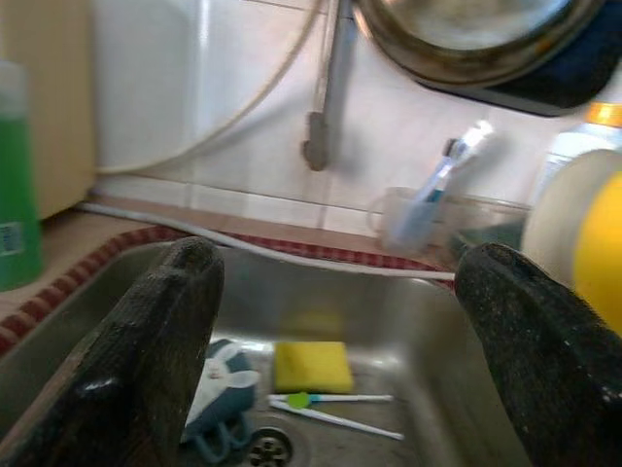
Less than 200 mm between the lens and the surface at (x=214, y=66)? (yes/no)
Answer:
no
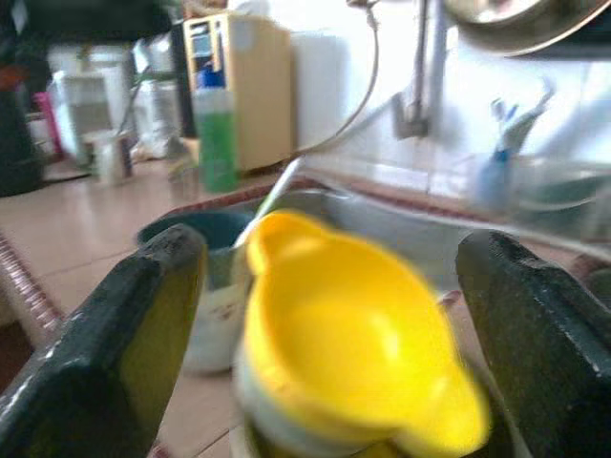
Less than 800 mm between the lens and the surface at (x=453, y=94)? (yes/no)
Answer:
yes
